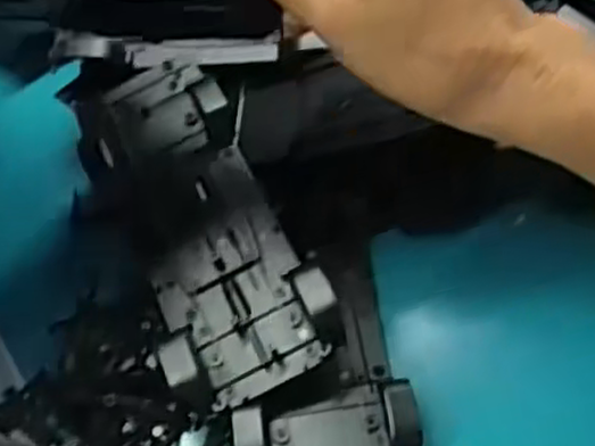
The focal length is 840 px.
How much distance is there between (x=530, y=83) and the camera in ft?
0.909

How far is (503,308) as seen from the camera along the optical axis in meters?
0.434

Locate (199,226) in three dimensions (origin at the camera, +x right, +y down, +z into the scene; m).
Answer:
(-0.049, 0.002, 0.423)

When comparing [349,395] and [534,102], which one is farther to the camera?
[349,395]

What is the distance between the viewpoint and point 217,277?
1.330 ft

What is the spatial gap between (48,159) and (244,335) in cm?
18.3

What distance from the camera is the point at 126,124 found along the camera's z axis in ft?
1.489

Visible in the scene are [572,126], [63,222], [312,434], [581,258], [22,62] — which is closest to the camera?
[572,126]

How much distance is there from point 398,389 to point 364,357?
3.1 centimetres

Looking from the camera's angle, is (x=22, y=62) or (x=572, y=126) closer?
(x=572, y=126)

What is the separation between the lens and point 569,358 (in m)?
0.408

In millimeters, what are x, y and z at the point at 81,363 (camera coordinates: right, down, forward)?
(-99, 64, 385)

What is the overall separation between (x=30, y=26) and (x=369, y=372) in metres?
0.317

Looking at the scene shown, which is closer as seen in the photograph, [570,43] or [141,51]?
[570,43]

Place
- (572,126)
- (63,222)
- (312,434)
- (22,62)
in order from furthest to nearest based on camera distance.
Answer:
(22,62) > (63,222) > (312,434) > (572,126)

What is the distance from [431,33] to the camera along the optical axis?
271mm

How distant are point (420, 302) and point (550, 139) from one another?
0.184 m

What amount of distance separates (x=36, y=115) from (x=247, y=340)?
22.2cm

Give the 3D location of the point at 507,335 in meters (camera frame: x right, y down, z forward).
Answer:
(0.106, 0.057, 0.428)

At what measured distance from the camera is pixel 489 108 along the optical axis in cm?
28.4

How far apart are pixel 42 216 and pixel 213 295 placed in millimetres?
125

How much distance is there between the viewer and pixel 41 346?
414 mm

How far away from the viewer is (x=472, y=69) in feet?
0.904
